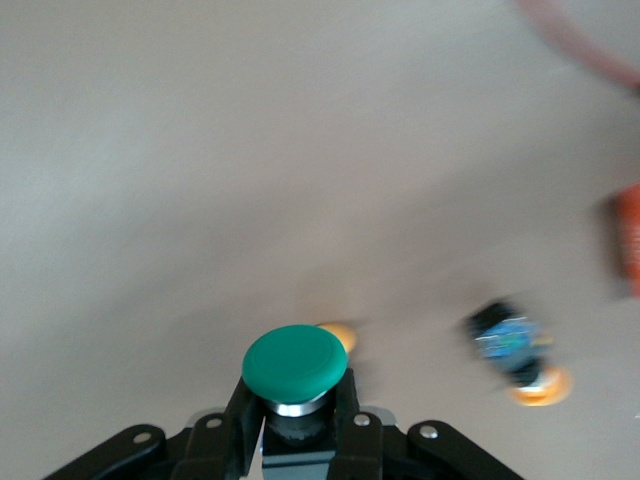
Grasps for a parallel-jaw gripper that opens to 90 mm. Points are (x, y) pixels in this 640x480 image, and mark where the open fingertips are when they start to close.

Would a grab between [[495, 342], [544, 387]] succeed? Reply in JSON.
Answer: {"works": false, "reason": "finger_hits_object"}

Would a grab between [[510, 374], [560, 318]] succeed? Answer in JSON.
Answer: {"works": false, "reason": "finger_hits_object"}

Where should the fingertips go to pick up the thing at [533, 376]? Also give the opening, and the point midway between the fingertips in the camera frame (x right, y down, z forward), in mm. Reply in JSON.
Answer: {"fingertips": [[480, 366], [538, 328]], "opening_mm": 53, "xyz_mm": [144, 80, 299]}

